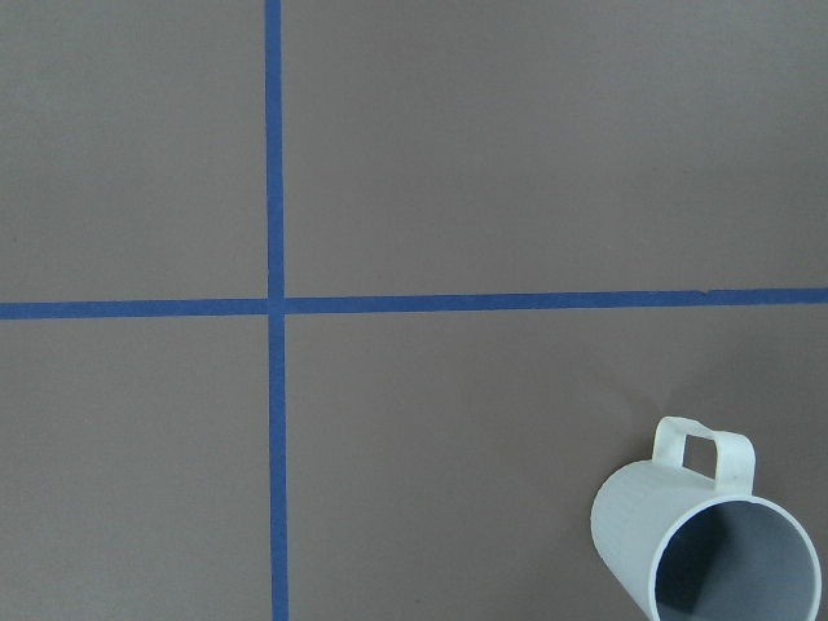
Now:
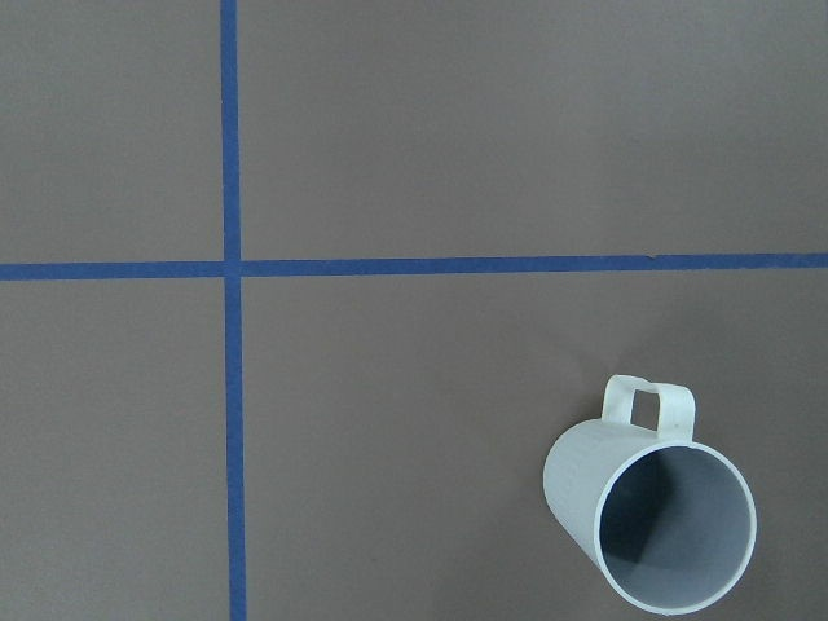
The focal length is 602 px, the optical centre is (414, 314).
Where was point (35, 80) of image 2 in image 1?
[83, 120]
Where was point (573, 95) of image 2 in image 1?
[622, 126]
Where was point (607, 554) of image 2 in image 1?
[660, 605]
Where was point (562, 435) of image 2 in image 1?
[610, 476]
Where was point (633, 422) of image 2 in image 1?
[685, 465]
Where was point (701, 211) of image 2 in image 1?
[756, 245]
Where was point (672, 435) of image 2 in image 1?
[730, 487]
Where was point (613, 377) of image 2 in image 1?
[665, 418]
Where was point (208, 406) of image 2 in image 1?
[252, 444]
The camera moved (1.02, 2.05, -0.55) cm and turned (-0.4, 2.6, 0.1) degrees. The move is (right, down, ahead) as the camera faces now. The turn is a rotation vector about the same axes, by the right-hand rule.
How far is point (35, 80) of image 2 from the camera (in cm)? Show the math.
Same point in image 1: (83, 120)
Lens distortion: small
Corrected for the turn = (83, 120) rotated by (0.4, -2.6, -0.1) degrees = (45, 111)
Parallax in y = 111 - 80 = 31 px
Pixels from centre = 111 - 314 = -203 px
Depth = (focal length * move down - pixels from centre * move ahead) / parallax = (602 * 2.05 - (-203) * (-0.55)) / 31 = (1234.1 - 111.65) / 31 = 1122.45 / 31 = 36.2 cm
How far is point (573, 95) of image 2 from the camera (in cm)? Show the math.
Same point in image 1: (622, 126)
Lens distortion: small
Corrected for the turn = (622, 126) rotated by (0.4, -2.6, -0.1) degrees = (592, 124)
Parallax in y = 124 - 95 = 29 px
Pixels from centre = 124 - 314 = -190 px
Depth = (focal length * move down - pixels from centre * move ahead) / parallax = (602 * 2.05 - (-190) * (-0.55)) / 29 = (1234.1 - 104.5) / 29 = 1129.6 / 29 = 39.0 cm
